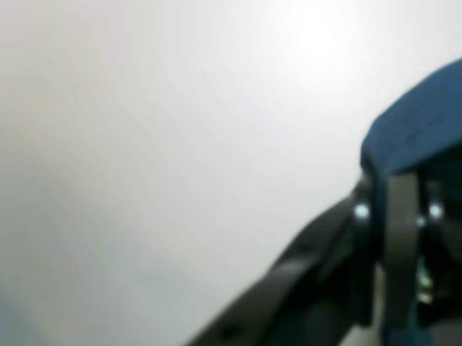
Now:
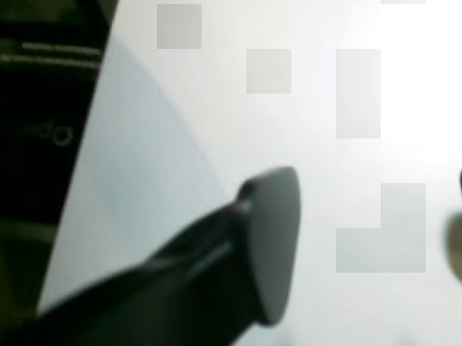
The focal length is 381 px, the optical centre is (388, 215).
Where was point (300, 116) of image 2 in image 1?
[54, 121]
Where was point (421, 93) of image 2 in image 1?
[210, 61]
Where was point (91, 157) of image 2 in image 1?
out of view
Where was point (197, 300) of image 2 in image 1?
on the gripper
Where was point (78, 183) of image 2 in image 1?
out of view
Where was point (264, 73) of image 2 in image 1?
out of view
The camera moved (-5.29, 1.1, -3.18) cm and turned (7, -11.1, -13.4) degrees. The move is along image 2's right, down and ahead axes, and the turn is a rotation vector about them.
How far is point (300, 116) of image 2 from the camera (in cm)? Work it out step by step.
Same point in image 1: (54, 121)
Lens distortion: too large to triangulate
Depth by eye: about 24.1 cm
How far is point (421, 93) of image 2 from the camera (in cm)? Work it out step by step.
Same point in image 1: (210, 61)
Lens distortion: small
Without the rotation = (210, 61) rotated by (-7, 11.1, 13.4) degrees = (329, 95)
Shift in x = 329 - 421 = -92 px
Pixels from centre = 329 - 388 = -59 px
Depth = (focal length * move right - pixels from centre * move ahead) / shift = (381 * (-5.29) - (-59) * (-3.18)) / (-92) = (-2015.49 - 187.62) / (-92) = -2203.11 / (-92) = 23.9 cm
